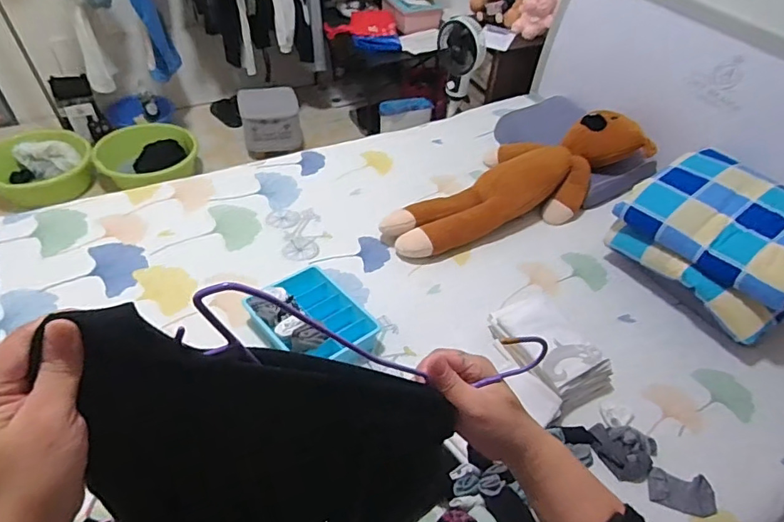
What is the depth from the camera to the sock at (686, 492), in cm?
112.6
